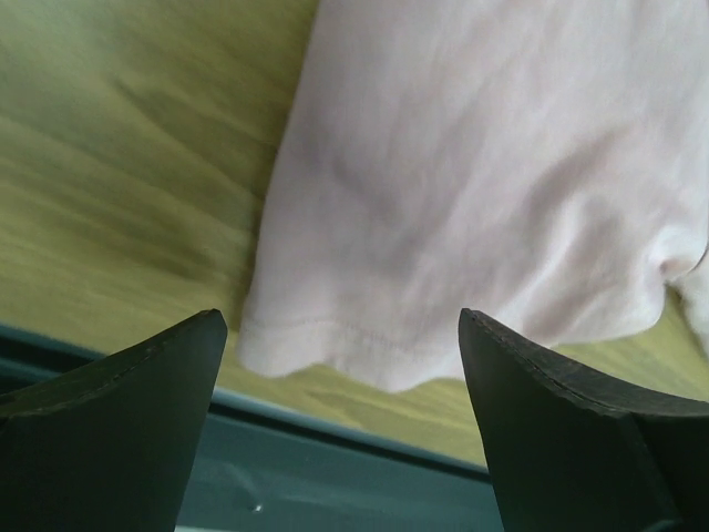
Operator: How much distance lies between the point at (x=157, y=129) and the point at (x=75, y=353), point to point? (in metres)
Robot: The distance is about 0.104m.
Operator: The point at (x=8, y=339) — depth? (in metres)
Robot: 0.159m, roughly.
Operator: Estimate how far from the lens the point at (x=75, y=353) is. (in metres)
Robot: It's about 0.170m away.
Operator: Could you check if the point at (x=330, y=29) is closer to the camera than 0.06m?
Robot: no
